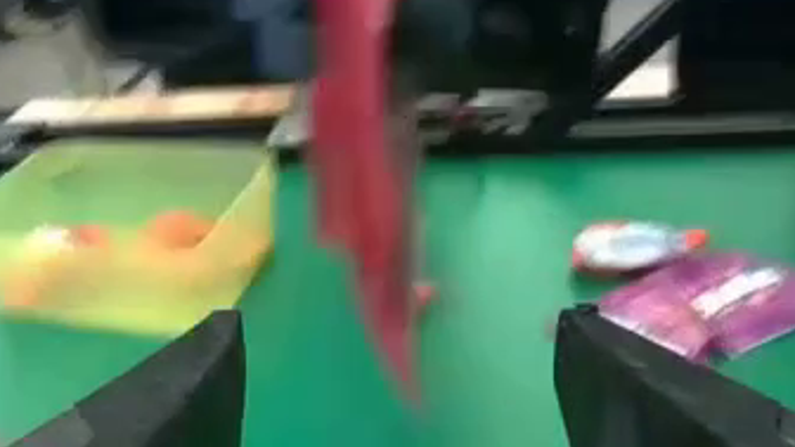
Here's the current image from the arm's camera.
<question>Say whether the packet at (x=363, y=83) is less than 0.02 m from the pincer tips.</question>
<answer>no</answer>
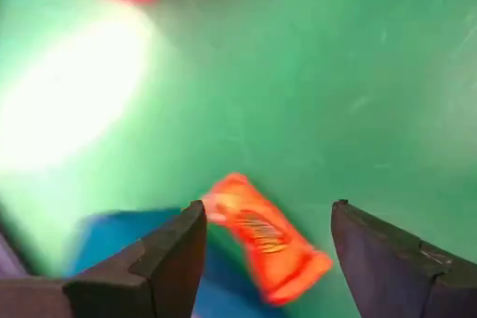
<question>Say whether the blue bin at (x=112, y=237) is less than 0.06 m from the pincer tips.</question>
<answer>no</answer>
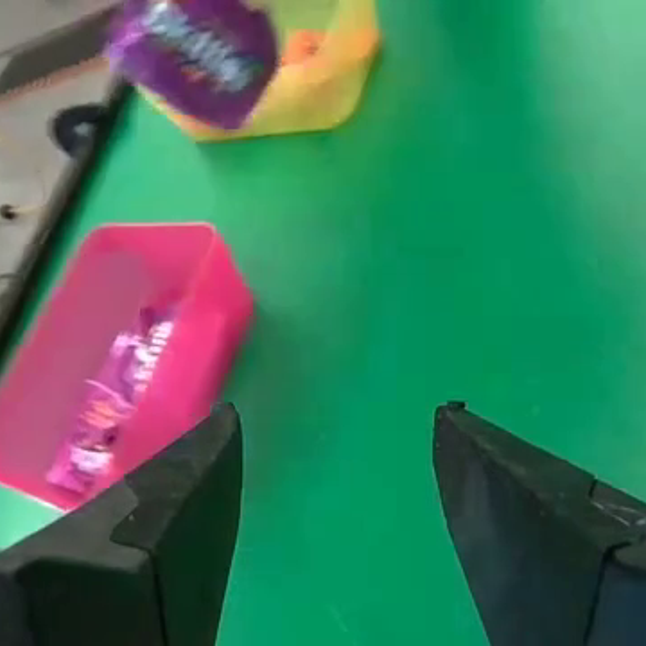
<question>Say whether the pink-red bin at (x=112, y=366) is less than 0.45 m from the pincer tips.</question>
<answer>yes</answer>
